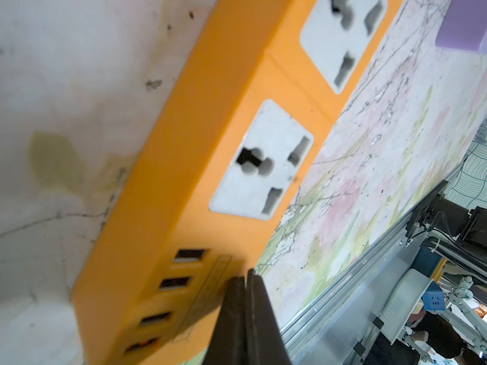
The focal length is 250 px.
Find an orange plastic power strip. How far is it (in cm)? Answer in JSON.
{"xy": [169, 251], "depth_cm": 6.7}
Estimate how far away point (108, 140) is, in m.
0.07
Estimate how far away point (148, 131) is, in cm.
8.2
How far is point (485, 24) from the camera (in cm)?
18.5
